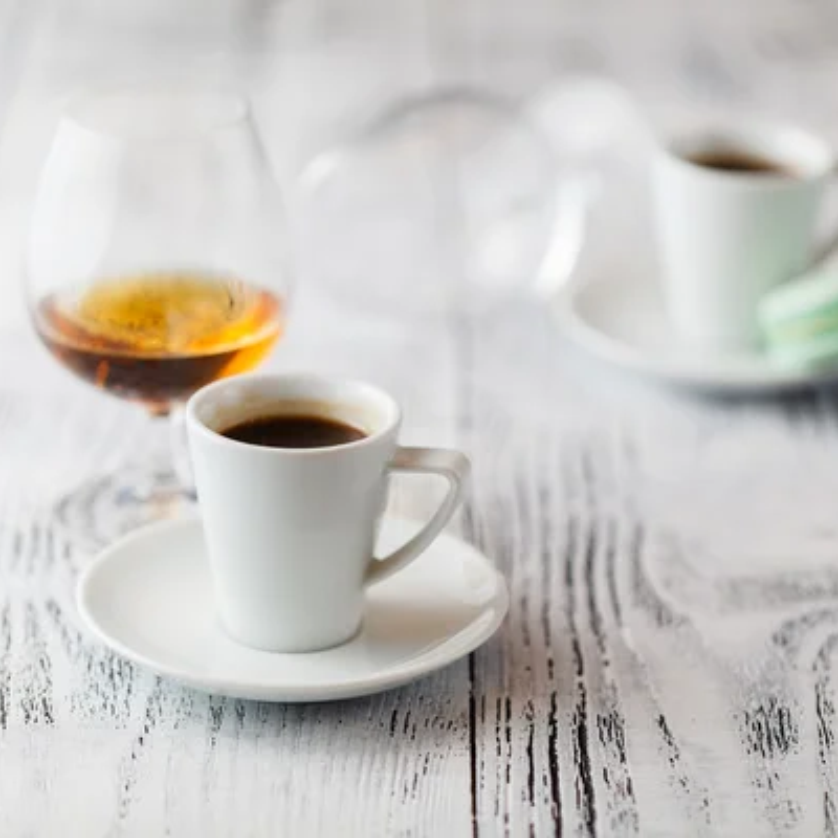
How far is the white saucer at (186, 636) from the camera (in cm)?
91.1
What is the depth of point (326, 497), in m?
0.889
